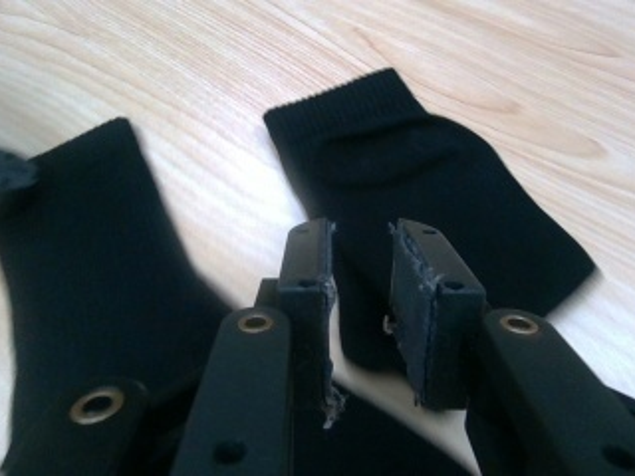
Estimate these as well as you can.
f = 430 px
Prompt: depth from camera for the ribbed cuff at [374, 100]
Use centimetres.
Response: 21.1 cm, roughly.

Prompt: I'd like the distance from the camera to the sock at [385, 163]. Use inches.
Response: About 7.6 in.

